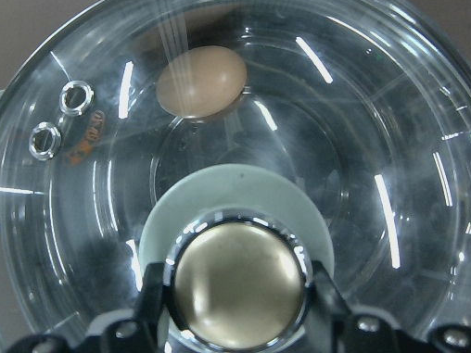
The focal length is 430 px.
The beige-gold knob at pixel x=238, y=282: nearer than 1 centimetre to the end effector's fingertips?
No
